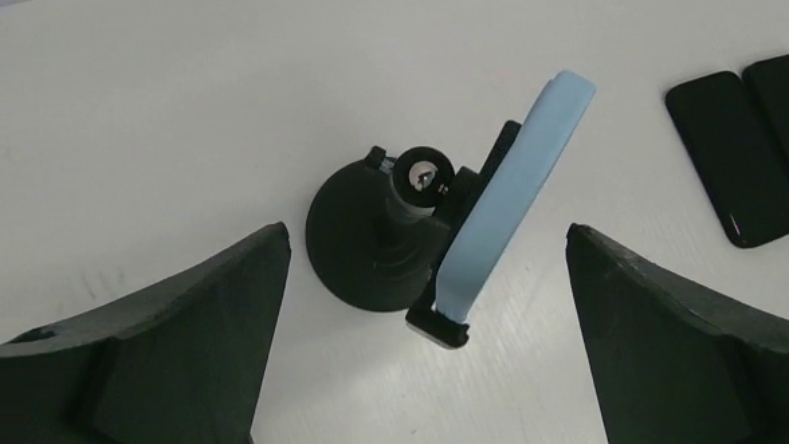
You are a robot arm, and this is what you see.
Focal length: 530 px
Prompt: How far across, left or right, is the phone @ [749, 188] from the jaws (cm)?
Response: 27.1 cm right

